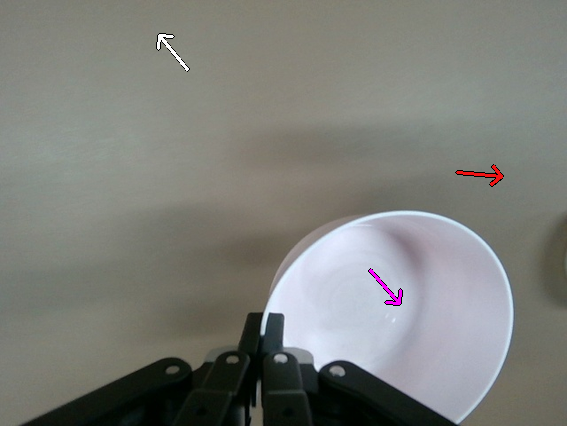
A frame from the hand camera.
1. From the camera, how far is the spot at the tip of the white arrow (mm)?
The spot at the tip of the white arrow sits about 269 mm away.
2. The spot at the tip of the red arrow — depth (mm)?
The spot at the tip of the red arrow sits about 336 mm away.
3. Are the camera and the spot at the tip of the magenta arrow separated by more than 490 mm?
no
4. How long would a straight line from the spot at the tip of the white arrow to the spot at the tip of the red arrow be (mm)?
336 mm or so.
